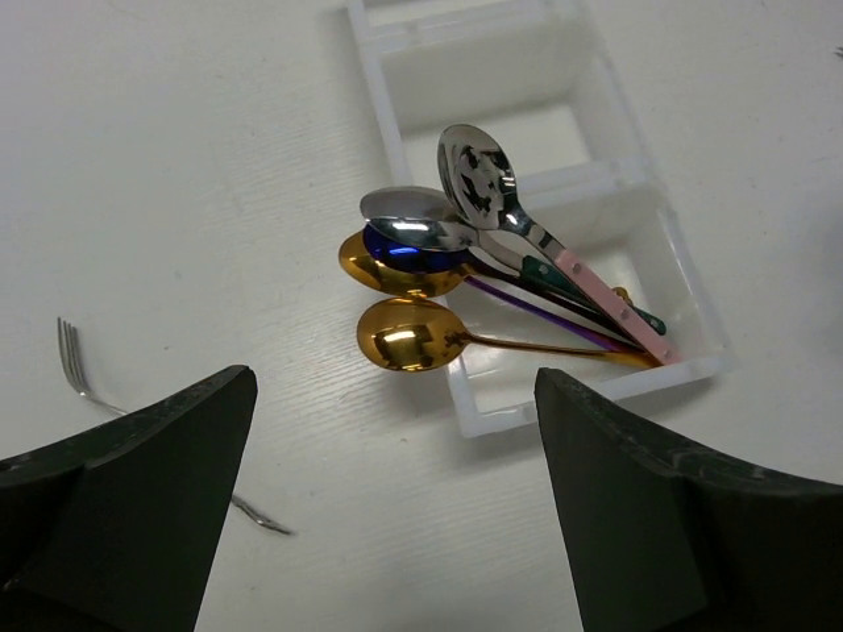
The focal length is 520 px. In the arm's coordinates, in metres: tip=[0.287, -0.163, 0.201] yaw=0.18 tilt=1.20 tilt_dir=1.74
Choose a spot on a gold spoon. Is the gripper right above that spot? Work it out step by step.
Gold spoon: at (411, 340)
Going straight down, the gripper lands at: (393, 439)
Offset right in the image ≈ 0.008 m
Offset up in the image ≈ 0.039 m
Image right, in the arm's axes = (cos(yaw), sin(yaw)) = (cos(0.18), sin(0.18)) = (0.984, 0.179)
Image up, in the arm's axes = (-sin(yaw), cos(yaw)) = (-0.179, 0.984)
Move = offset right × image right + offset up × image up = 0.008 × (0.984, 0.179) + 0.039 × (-0.179, 0.984) = (0.001, 0.040) m
Target = tip + move = (0.287, -0.163) + (0.001, 0.040) = (0.288, -0.123) m
Distance to move = √(0.001² + 0.040²) = 0.040 m
Lined up (within 0.02 m)? 0.040 ≥ 0.02, so no
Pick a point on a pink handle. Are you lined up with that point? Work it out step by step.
Pink handle: at (477, 178)
Going straight down, the gripper lands at: (393, 439)
Offset right in the image ≈ 0.040 m
Offset up in the image ≈ 0.115 m
Image right, in the arm's axes = (cos(yaw), sin(yaw)) = (cos(0.18), sin(0.18)) = (0.984, 0.179)
Image up, in the arm's axes = (-sin(yaw), cos(yaw)) = (-0.179, 0.984)
Move = offset right × image right + offset up × image up = 0.040 × (0.984, 0.179) + 0.115 × (-0.179, 0.984) = (0.019, 0.120) m
Target = tip + move = (0.287, -0.163) + (0.019, 0.120) = (0.306, -0.043) m
Distance to move = √(0.019² + 0.120²) = 0.121 m
Lined up (within 0.02 m)? 0.121 ≥ 0.02, so no
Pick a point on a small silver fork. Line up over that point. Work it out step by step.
Small silver fork: at (79, 375)
Going straight down, the gripper lands at: (393, 439)
Offset right in the image ≈ -0.206 m
Offset up in the image ≈ 0.039 m
Image right, in the arm's axes = (cos(yaw), sin(yaw)) = (cos(0.18), sin(0.18)) = (0.984, 0.179)
Image up, in the arm's axes = (-sin(yaw), cos(yaw)) = (-0.179, 0.984)
Move = offset right × image right + offset up × image up = -0.206 × (0.984, 0.179) + 0.039 × (-0.179, 0.984) = (-0.210, 0.002) m
Target = tip + move = (0.287, -0.163) + (-0.210, 0.002) = (0.077, -0.161) m
Distance to move = √((-0.210)² + 0.002²) = 0.210 m
Lined up to begin with (within 0.02 m)? 0.210 ≥ 0.02, so no
